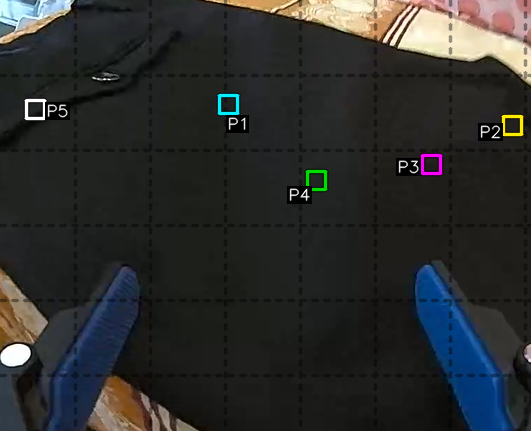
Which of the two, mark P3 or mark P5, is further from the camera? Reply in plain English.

Mark P3, I'd say.

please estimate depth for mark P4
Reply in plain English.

It's about 154 mm away.

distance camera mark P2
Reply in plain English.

Mark P2 sits about 204 mm away.

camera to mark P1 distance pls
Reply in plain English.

I'd say 179 mm.

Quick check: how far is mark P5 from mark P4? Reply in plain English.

I'd say 116 mm.

